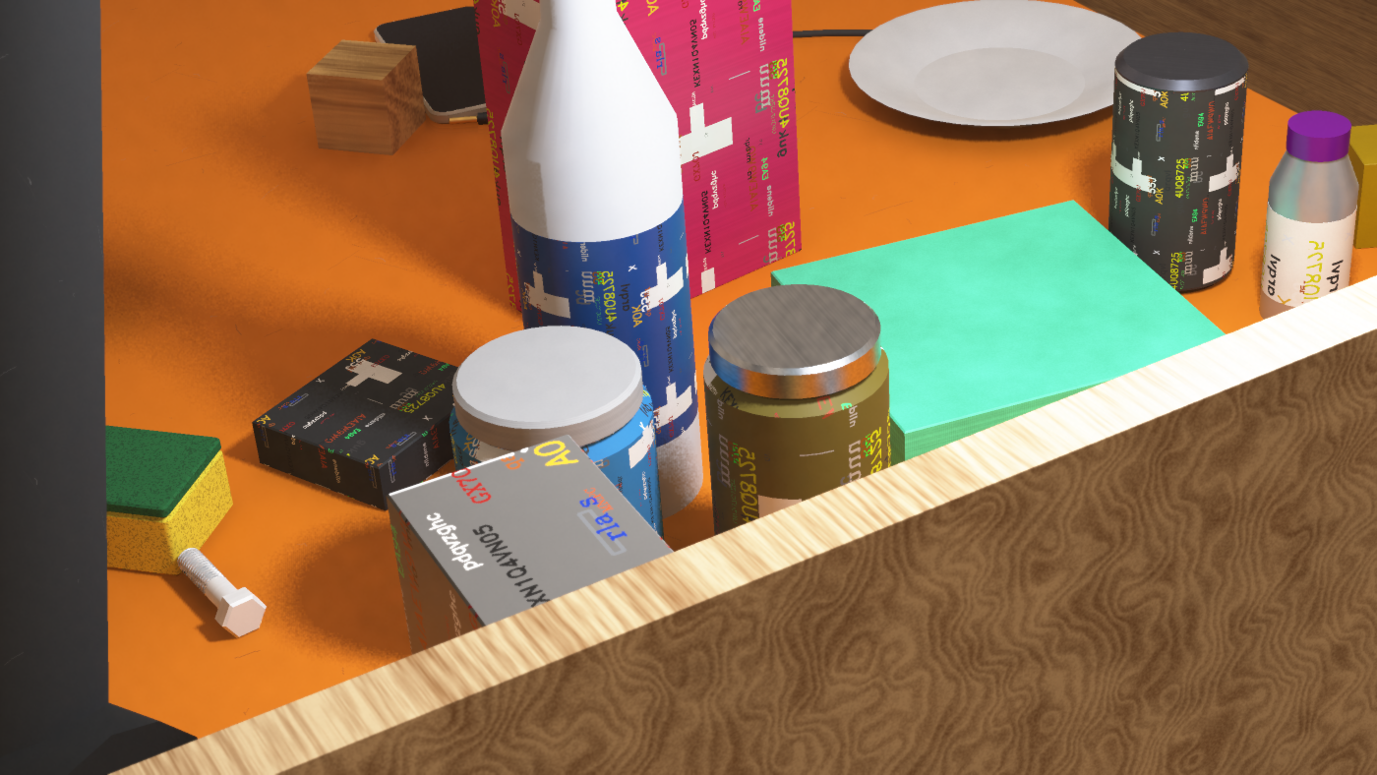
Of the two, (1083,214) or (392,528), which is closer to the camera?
(392,528)

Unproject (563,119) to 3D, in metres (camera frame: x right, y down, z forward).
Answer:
(-0.052, -0.111, 0.953)

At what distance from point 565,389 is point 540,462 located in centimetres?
19.4

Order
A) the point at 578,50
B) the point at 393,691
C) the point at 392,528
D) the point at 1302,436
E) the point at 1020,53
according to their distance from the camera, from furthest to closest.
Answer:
the point at 1020,53
the point at 578,50
the point at 392,528
the point at 1302,436
the point at 393,691

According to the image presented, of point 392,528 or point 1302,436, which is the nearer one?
point 1302,436

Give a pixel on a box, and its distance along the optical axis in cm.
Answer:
[364,424], 109.6 cm

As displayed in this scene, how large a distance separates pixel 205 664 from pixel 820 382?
0.300 metres

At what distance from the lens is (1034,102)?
1392 millimetres

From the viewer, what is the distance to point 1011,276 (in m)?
1.160

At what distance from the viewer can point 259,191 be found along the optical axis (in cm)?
136.6

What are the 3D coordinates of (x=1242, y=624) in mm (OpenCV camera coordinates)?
(152, 65, 630)

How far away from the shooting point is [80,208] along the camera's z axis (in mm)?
675

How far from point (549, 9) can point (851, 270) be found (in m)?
0.285

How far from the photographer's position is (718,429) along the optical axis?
0.932 m

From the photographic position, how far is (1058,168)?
52.21 inches

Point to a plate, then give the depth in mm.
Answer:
(992,62), 1444 mm

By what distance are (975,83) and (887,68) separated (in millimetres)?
55

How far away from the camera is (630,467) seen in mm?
929

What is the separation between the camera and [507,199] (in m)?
1.189
